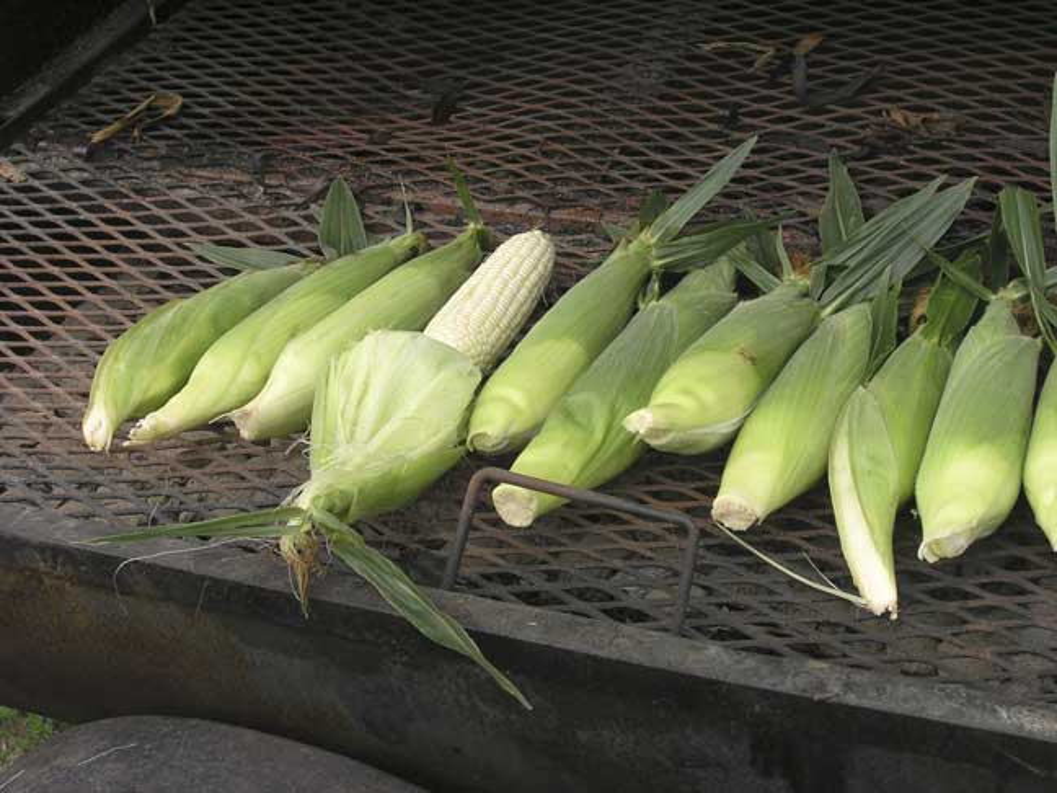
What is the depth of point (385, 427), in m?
1.951
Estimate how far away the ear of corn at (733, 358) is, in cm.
199.0
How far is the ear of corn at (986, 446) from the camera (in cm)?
187.0
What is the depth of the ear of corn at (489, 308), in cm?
228.9
